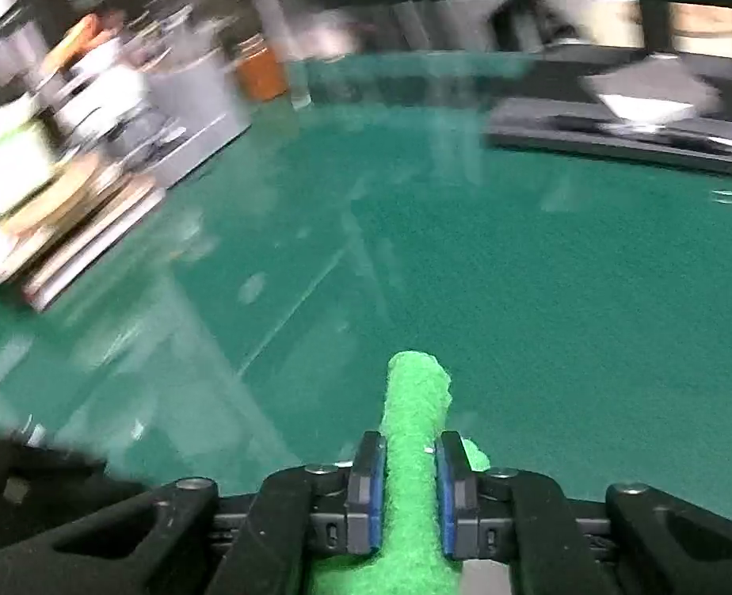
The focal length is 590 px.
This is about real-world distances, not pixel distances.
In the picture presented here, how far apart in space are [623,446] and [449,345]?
86 mm

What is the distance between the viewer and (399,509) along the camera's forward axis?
11.1 centimetres

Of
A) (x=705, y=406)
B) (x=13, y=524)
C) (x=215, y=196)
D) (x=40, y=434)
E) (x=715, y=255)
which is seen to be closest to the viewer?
(x=13, y=524)

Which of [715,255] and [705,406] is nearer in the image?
[705,406]

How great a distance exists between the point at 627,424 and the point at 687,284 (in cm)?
7.7

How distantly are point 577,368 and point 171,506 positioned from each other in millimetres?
182

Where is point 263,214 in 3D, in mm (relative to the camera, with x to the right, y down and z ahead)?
(-62, -50, 352)

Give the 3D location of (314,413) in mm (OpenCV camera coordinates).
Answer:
(-22, 49, 246)

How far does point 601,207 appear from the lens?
0.915 ft

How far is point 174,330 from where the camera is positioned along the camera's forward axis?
1.000 ft

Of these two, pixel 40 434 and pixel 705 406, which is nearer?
pixel 705 406

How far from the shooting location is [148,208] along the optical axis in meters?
0.40

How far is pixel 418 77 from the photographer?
41.8cm

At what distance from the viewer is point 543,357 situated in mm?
232

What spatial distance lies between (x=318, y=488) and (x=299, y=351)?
0.572 ft

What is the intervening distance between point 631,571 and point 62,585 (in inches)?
2.87

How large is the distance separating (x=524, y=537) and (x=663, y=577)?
0.02 m

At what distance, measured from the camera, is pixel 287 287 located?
0.30 metres

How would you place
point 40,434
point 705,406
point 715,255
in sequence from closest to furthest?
1. point 705,406
2. point 715,255
3. point 40,434

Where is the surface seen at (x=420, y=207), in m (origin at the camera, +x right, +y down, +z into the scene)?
(0.029, -0.049, 0.316)

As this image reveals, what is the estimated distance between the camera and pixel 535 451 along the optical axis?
206 millimetres

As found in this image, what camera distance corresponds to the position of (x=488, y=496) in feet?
0.33

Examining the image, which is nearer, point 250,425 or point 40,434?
point 250,425
